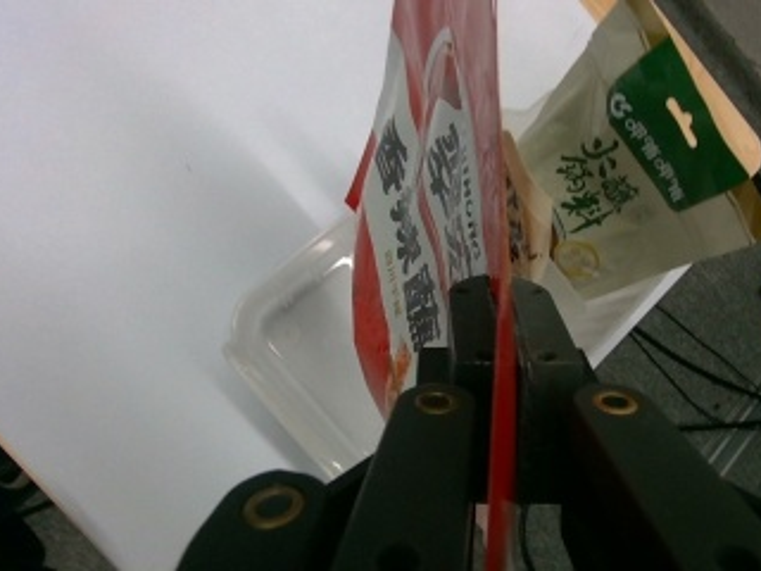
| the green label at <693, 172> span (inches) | 3 |
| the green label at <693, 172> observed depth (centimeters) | 24 |
